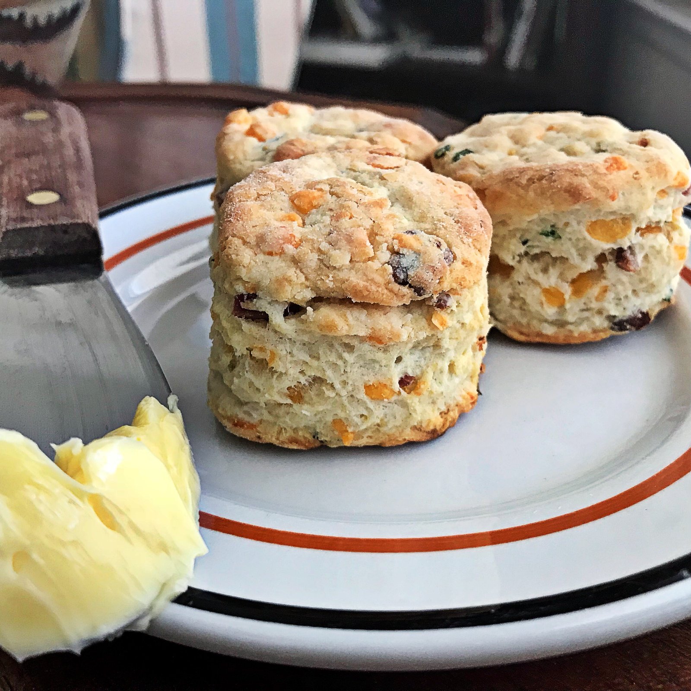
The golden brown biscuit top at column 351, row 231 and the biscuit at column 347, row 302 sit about 0.017 metres from each other.
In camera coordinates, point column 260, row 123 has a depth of 0.309 metres.
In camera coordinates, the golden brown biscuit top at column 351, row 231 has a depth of 0.249 metres.
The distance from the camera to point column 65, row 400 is 0.243 metres.
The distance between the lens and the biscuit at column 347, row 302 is 0.242 metres.
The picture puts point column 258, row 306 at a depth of 0.243 metres.
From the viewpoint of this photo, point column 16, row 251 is 0.273 metres away.
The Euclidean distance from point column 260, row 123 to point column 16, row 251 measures 0.076 metres.
